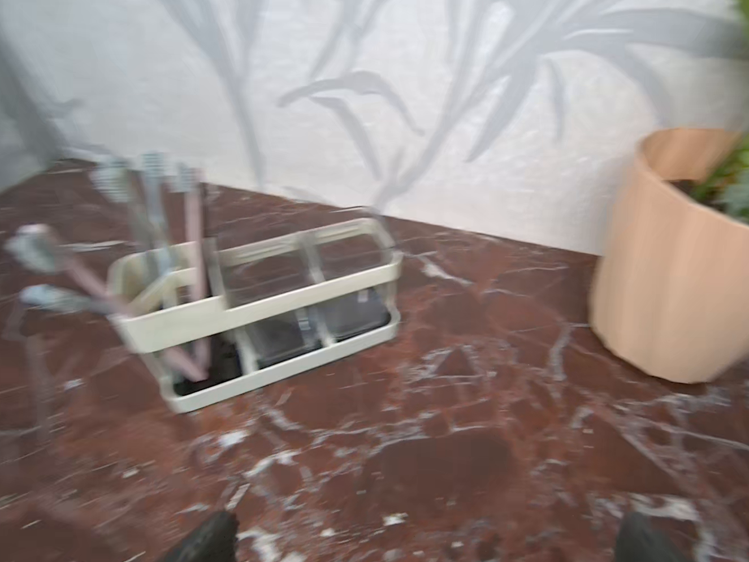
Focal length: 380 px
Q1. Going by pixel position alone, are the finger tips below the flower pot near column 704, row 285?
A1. Yes.

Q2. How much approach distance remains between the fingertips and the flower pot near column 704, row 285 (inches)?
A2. 8.9 inches.

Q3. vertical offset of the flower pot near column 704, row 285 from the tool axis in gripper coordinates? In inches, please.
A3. 1.3 inches down.

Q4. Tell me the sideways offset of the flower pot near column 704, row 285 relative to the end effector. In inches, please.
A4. 8.9 inches right.

